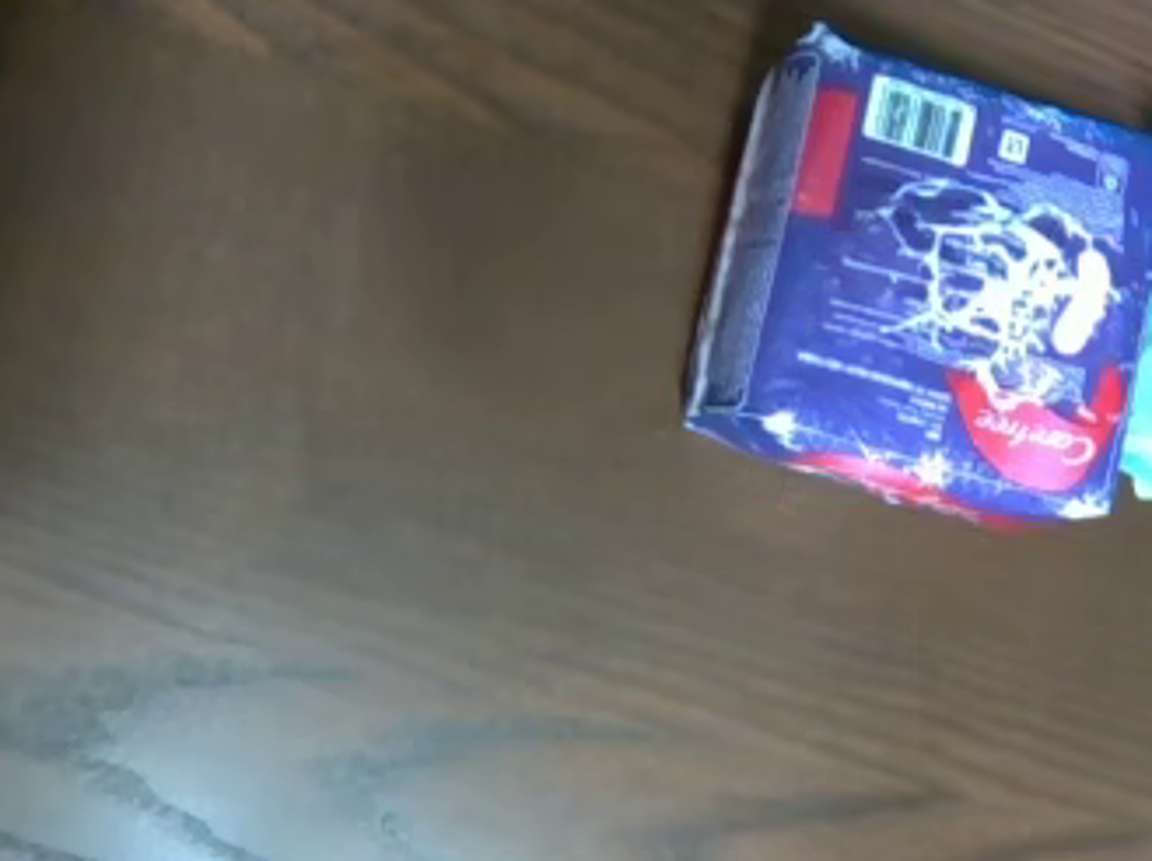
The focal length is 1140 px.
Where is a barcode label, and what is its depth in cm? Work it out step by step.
Pixel: (919, 117)
Opposite edges: (870, 104), (971, 134)
Apparent size = √((971 - 870)² + (134 - 104)²) = 105 px
Actual size ≈ 3.1 cm
Depth = focal length × actual size / apparent size = 1140 × 3.1 / 105 = 33.7 cm
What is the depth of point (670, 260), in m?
0.376
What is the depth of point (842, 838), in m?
0.401
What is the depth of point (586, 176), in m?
0.369
